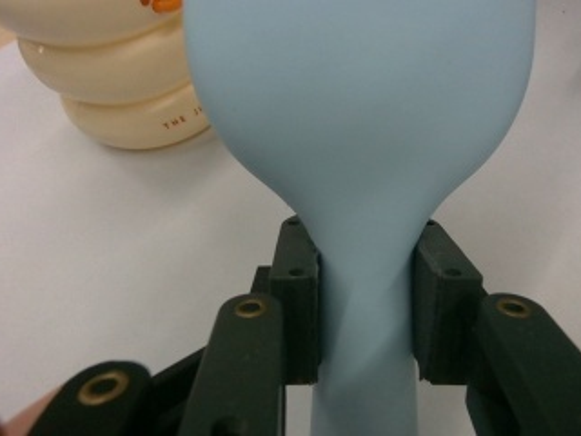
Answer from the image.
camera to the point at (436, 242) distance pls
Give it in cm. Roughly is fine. About 8cm.
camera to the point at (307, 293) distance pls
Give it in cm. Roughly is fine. About 7cm.
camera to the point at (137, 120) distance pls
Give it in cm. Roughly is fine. About 21cm.
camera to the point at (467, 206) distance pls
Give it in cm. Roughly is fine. About 19cm.
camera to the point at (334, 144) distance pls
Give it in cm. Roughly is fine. About 7cm.
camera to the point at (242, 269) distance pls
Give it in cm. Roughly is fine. About 19cm.
